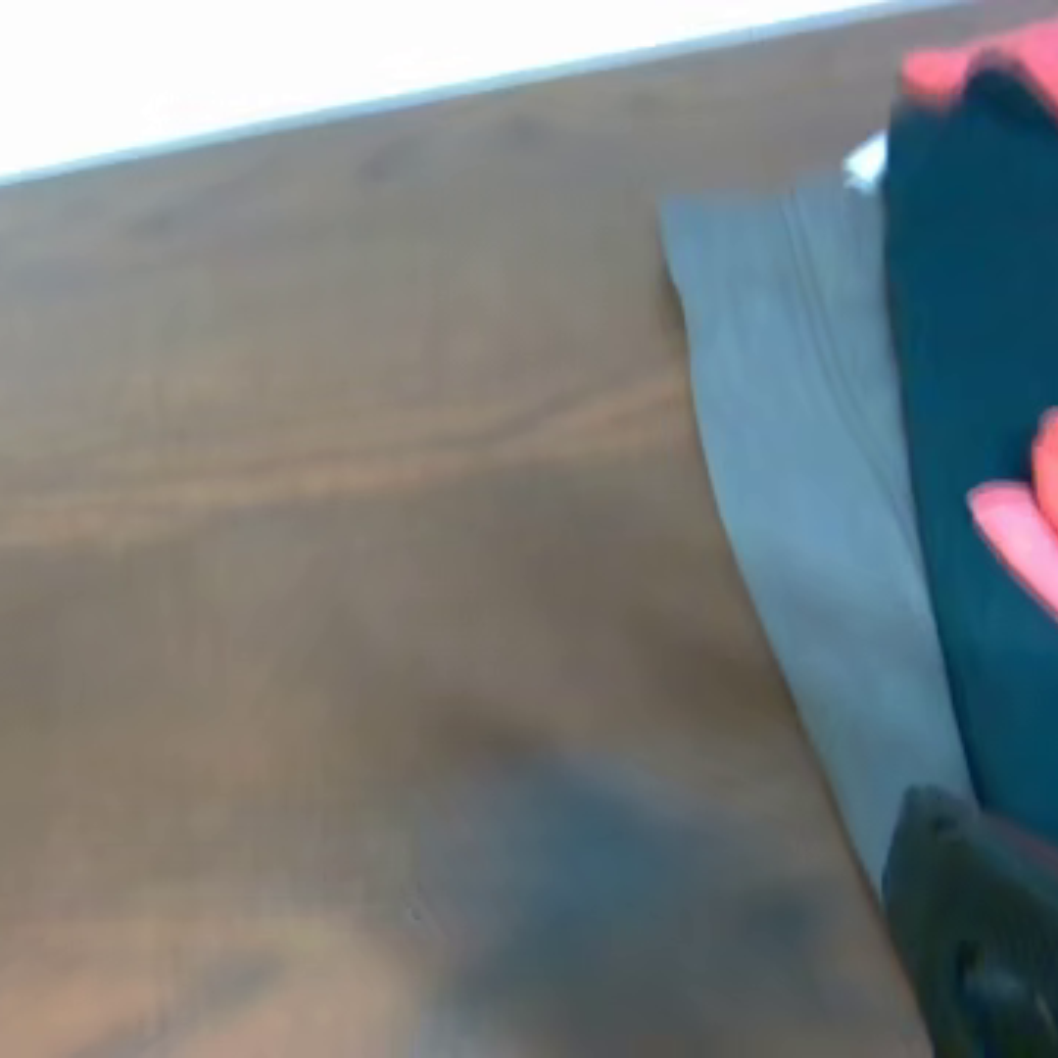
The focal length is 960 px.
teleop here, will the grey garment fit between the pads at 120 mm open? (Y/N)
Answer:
Y
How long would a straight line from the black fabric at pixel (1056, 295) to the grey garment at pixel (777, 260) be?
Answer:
Estimated: 105 mm.
